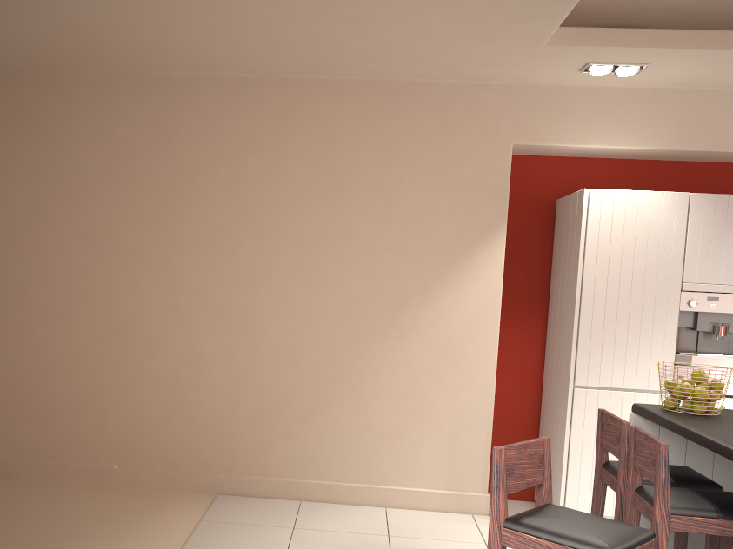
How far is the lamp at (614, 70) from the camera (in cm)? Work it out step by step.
Opposite edges: (583, 69), (641, 71)
Actual size ≈ 35.9 cm
Apparent size = √((641 - 583)² + (71 - 69)²) = 58 px
Focal length ≈ 770 px
Distance = focal length × actual size / apparent size = 770 × 35.9 / 58 = 476.6 cm
